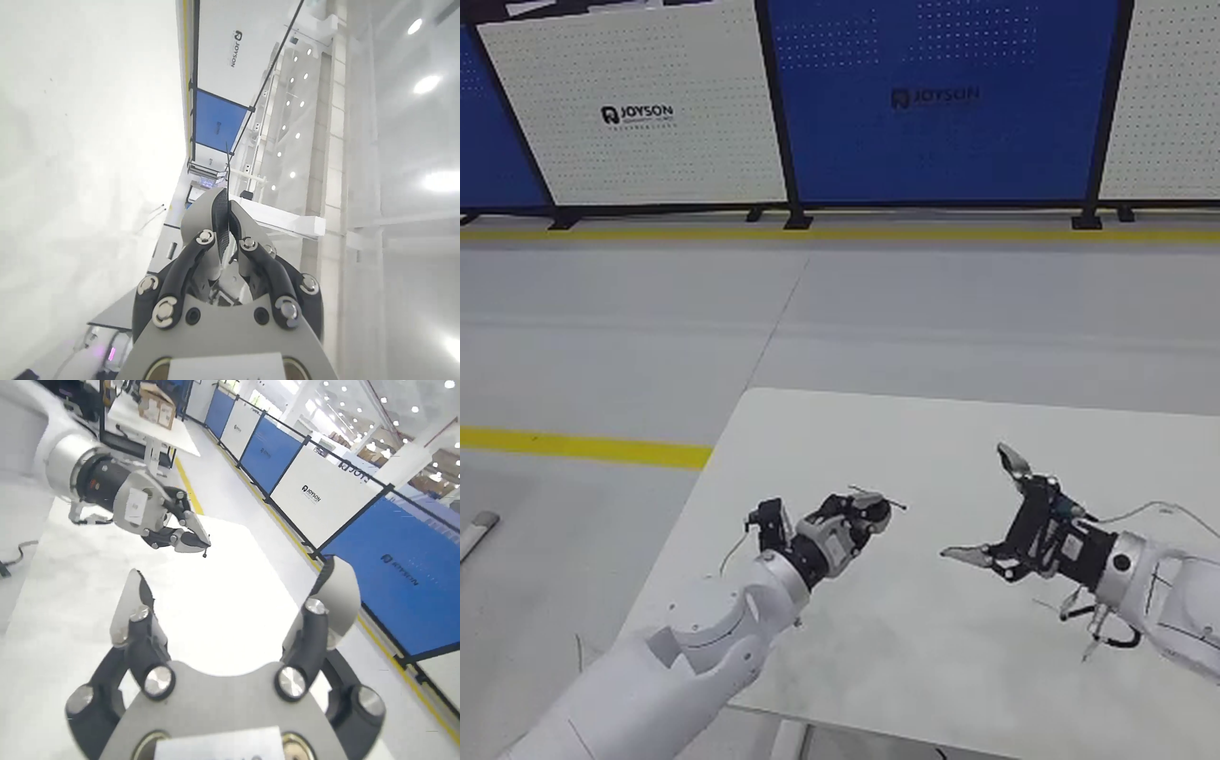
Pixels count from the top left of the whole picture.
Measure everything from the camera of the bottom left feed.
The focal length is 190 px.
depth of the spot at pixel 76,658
about 9.1 inches

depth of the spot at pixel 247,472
about 135.4 inches

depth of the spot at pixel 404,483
about 125.1 inches

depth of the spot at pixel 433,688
about 65.0 inches

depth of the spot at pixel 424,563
about 64.0 inches

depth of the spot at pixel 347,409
about 148.2 inches

